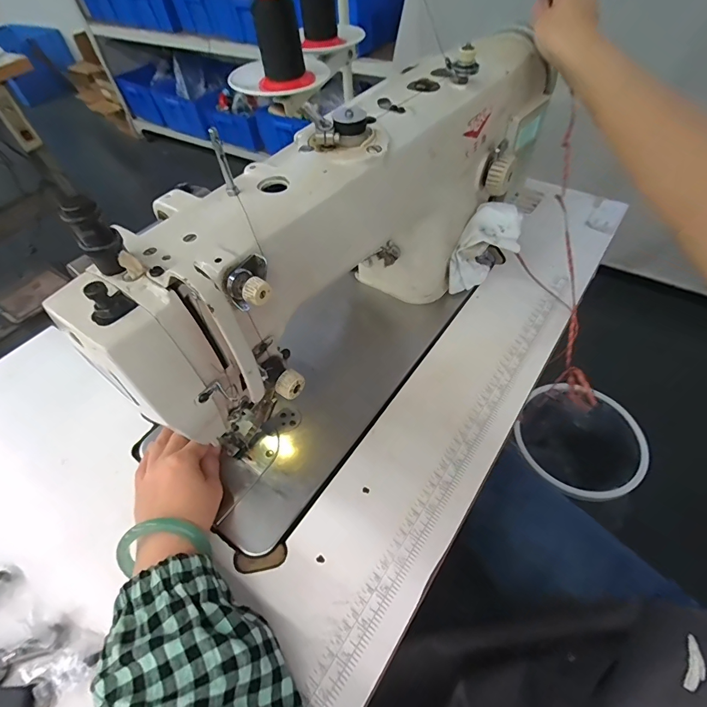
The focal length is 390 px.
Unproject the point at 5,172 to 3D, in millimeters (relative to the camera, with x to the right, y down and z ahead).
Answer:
(-1263, -657, 1423)

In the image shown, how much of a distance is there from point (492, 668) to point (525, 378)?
0.315m

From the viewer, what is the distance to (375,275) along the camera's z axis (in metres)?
0.491

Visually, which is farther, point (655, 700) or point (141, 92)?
point (141, 92)

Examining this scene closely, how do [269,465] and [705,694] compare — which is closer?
[705,694]

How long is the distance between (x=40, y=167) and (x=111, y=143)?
90.4cm

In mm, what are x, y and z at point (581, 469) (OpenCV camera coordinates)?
(622, 317, 1067)

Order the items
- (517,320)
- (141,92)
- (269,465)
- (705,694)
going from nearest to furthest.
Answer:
(705,694) < (269,465) < (517,320) < (141,92)

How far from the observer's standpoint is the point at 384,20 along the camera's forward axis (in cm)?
119.1

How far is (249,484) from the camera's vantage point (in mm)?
363

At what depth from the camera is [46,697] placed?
27.1 centimetres

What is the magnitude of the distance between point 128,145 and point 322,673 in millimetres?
2702

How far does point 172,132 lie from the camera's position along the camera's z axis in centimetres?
193.7

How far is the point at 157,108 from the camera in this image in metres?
1.848

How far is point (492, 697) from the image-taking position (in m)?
0.395

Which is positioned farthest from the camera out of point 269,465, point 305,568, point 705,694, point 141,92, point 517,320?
point 141,92

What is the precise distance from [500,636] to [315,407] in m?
0.348

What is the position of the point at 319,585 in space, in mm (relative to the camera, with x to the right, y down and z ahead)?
(-27, 185, 312)

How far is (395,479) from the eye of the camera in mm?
360

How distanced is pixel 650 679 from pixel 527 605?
8.76 inches

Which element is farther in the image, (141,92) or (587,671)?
(141,92)

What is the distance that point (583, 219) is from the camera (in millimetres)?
571

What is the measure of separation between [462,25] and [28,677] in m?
1.358
